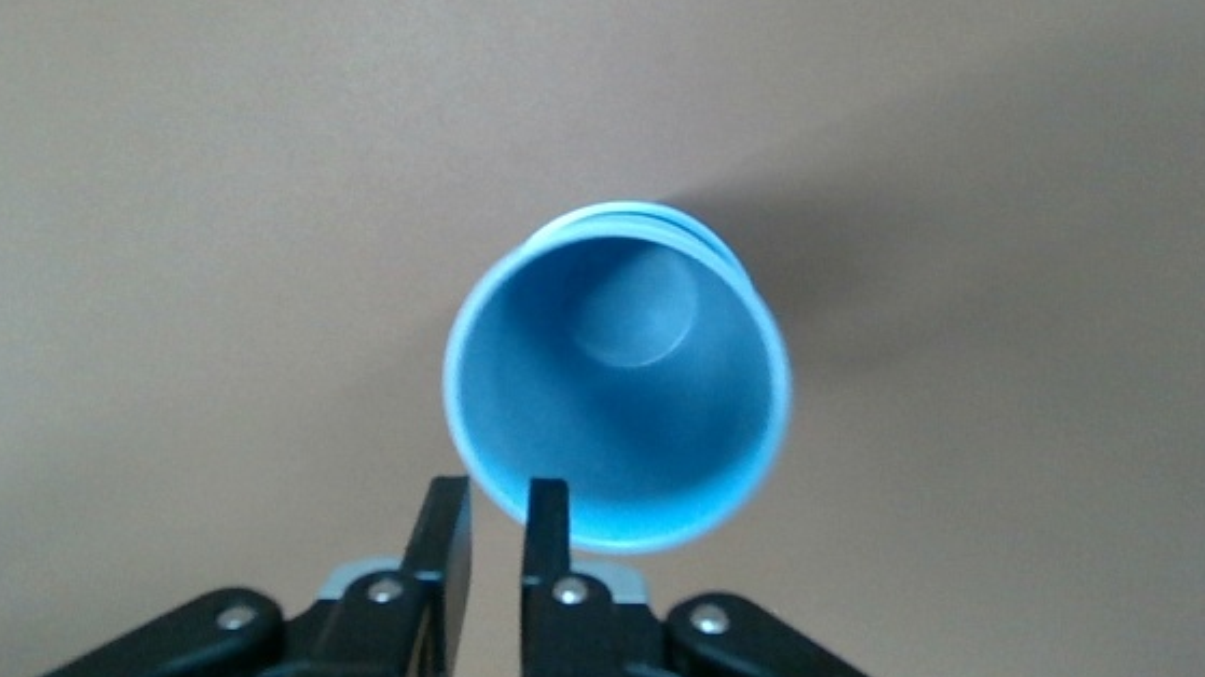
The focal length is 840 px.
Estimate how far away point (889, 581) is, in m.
0.349
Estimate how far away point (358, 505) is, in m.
0.375
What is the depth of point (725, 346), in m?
0.290
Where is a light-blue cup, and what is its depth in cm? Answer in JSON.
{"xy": [617, 354], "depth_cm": 33.5}
